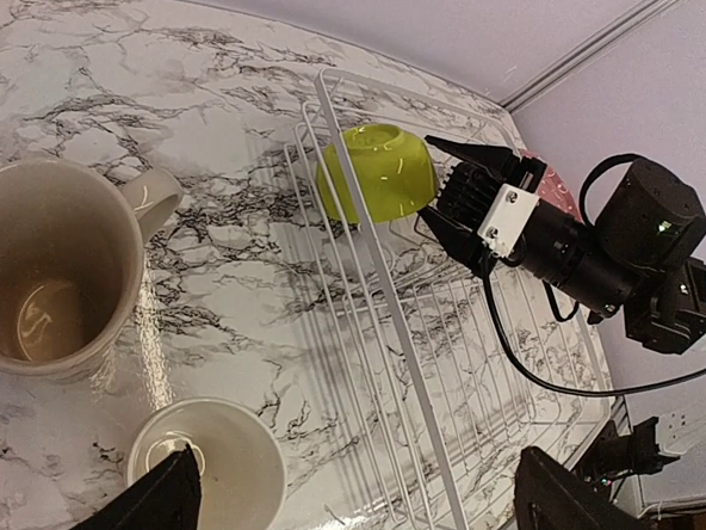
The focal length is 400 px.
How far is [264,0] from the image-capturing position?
0.469 metres

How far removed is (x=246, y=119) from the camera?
1.281 feet

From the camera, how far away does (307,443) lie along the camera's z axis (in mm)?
302

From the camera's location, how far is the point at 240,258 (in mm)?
332

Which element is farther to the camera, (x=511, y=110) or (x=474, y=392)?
(x=511, y=110)

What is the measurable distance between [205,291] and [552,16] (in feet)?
2.545

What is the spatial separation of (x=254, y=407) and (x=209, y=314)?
80 millimetres

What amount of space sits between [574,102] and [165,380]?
93.7 centimetres

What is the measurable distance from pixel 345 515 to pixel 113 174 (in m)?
0.342

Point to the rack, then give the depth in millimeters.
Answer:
[440,367], 421 millimeters

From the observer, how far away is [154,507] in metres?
0.069

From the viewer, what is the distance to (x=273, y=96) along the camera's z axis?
16.83 inches

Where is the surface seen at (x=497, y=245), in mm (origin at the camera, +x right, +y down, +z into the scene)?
(92, -13, 245)

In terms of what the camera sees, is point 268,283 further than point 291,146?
No

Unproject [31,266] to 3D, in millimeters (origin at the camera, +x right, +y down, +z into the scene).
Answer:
(-198, 1, 194)

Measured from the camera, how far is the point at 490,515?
383 millimetres

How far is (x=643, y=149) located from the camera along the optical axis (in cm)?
66.1

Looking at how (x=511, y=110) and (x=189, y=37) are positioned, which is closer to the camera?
(x=189, y=37)
